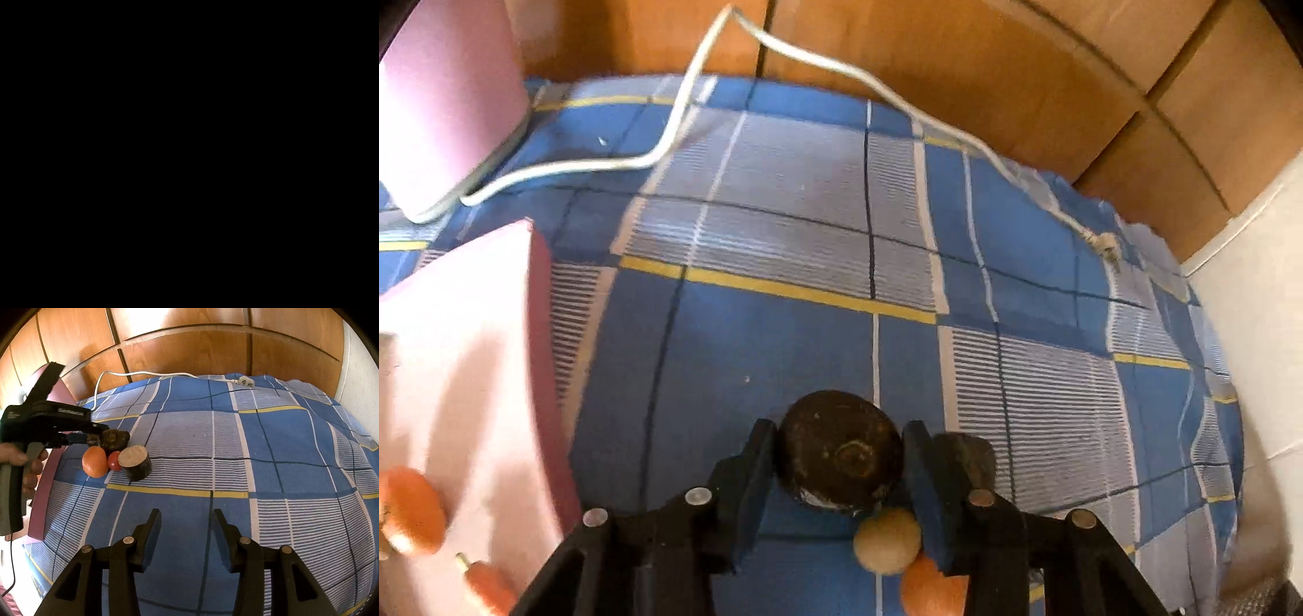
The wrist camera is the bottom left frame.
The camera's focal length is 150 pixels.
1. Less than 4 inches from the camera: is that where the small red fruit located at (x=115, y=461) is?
Nope.
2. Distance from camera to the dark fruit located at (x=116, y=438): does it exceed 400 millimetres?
Nope.
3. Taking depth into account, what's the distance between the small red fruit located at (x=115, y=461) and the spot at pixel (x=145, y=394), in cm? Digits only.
22.5
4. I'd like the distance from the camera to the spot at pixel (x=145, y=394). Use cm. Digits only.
30.1
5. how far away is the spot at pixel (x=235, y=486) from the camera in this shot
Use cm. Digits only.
13.9
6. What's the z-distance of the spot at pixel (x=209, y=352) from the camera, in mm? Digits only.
300
